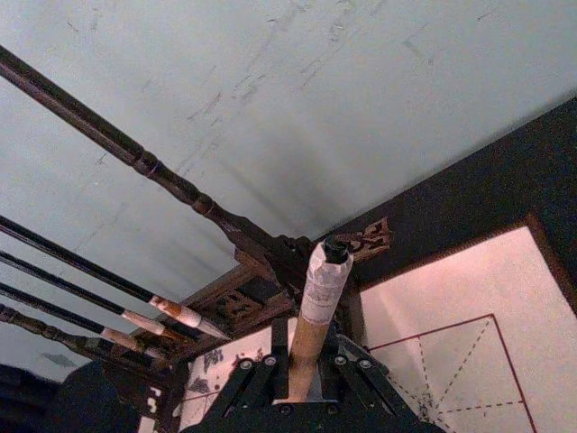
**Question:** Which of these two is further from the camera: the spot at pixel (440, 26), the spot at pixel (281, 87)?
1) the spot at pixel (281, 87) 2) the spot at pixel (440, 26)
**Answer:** 1)

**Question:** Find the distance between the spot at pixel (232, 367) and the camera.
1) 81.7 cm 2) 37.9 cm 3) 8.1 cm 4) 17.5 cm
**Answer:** 2)

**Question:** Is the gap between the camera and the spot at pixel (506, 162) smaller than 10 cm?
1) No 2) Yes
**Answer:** 1)

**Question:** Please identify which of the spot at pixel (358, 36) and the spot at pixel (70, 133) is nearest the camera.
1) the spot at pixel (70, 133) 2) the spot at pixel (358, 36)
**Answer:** 2)

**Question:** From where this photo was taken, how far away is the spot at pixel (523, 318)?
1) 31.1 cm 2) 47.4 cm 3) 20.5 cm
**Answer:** 3)

